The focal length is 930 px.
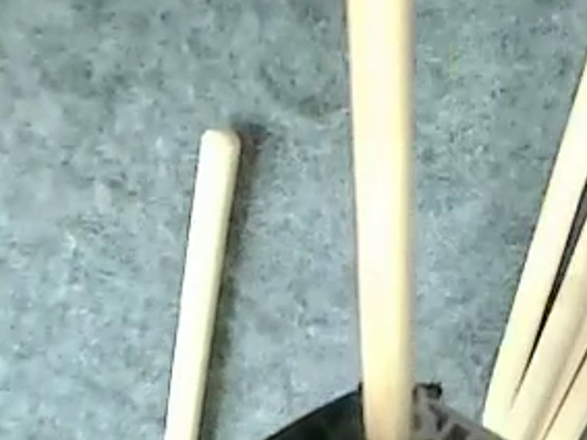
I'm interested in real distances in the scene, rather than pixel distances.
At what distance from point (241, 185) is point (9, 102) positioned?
0.03 m

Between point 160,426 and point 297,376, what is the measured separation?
0.086 ft

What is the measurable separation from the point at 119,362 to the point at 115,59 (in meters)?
0.05

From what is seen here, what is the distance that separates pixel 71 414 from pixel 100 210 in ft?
0.13

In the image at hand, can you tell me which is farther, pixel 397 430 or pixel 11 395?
pixel 11 395

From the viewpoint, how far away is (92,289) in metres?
0.15

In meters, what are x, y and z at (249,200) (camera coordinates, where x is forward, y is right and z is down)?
(0.147, -0.007, -0.003)

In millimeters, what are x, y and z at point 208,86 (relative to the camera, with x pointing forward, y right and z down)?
(139, -12, -19)

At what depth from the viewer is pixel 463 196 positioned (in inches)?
5.77

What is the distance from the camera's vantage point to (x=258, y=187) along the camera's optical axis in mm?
146

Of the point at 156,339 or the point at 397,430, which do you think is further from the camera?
the point at 156,339

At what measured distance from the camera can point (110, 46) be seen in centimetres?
13.6

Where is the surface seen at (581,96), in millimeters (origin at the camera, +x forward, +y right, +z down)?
(137, 43, -19)

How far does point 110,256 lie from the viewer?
15.2 cm

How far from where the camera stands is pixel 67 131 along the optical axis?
14.3 centimetres

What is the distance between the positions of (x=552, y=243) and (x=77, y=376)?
8.3 centimetres

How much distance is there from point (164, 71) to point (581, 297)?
74 millimetres

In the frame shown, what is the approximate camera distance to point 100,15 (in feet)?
0.44

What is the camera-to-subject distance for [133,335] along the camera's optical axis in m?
0.16

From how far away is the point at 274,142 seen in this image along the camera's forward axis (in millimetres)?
143
